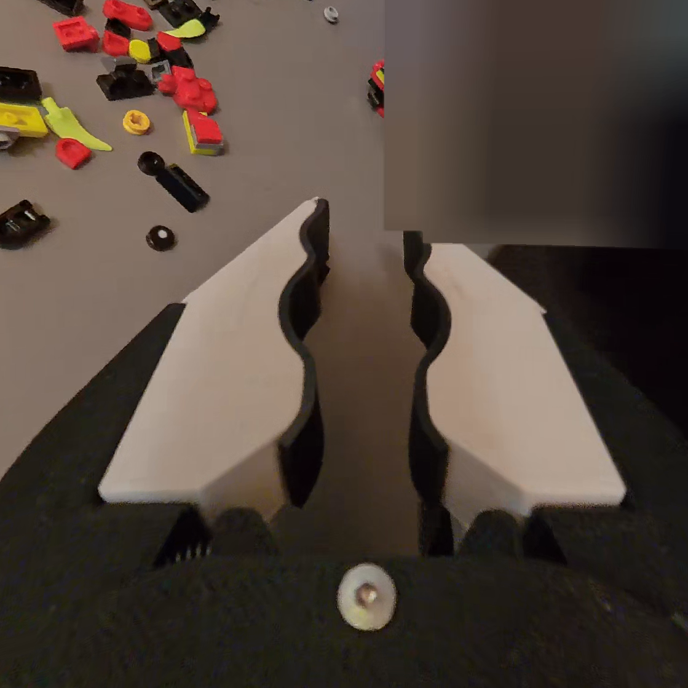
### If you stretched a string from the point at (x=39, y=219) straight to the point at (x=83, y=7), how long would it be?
86 mm

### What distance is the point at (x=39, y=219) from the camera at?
134 mm

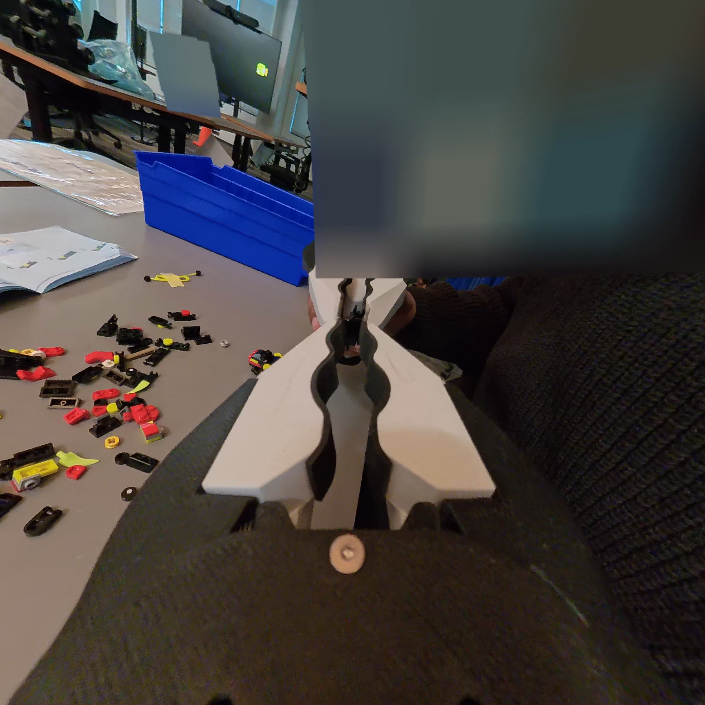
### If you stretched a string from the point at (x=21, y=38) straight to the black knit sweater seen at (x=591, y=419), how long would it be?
2892 mm

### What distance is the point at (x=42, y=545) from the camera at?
151 mm

